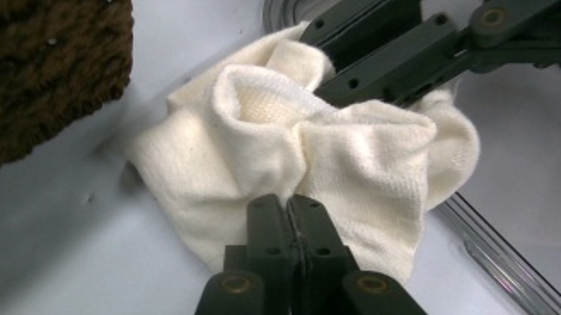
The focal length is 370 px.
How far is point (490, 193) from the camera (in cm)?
15.7
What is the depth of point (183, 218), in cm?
9.8
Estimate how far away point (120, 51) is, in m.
0.10
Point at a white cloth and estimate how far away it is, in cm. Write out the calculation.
Position in the image: (251, 138)
Edges: (169, 105), (422, 224)
Size in pixels = √((422 - 169)² + (224 - 105)²) = 280 px
Actual size ≈ 7.1 cm
Depth = focal length · actual size / size in pixels = 370 · 7.1 / 280 = 9.4 cm
